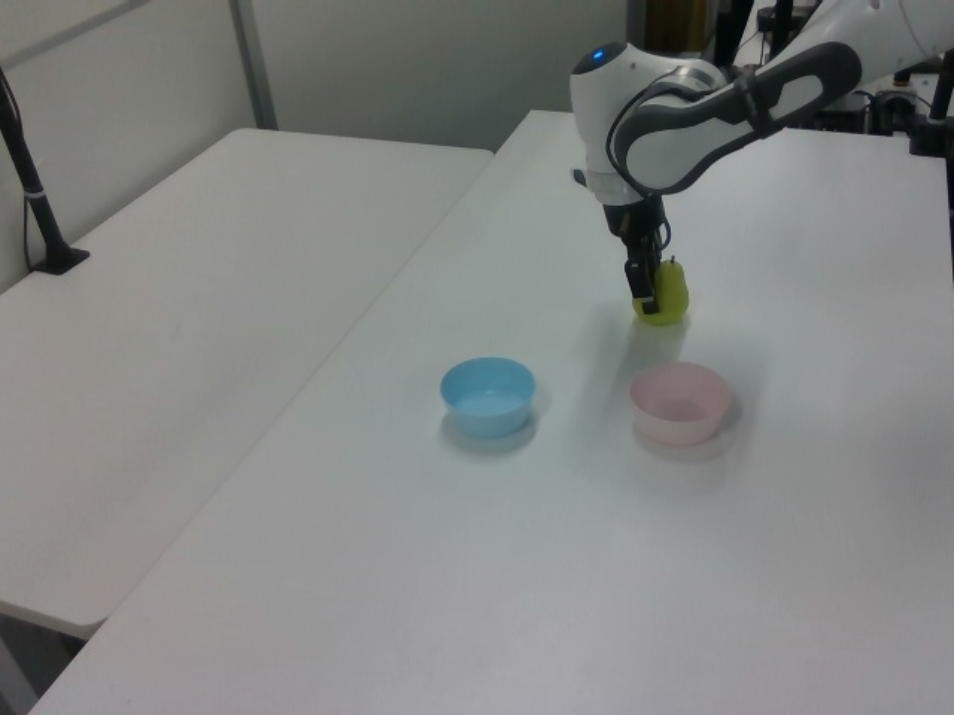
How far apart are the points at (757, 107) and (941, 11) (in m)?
0.175
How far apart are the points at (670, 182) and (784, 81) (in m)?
0.153
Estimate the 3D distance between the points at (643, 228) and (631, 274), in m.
0.060
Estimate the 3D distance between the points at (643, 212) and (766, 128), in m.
0.238
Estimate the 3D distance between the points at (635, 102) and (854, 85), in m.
0.250
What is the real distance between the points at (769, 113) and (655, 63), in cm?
17.5
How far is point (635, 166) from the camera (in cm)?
97.3
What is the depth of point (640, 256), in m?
1.159
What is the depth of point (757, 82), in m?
0.890
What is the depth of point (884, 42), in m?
0.854
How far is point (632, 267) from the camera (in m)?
1.149
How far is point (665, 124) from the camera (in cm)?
94.3
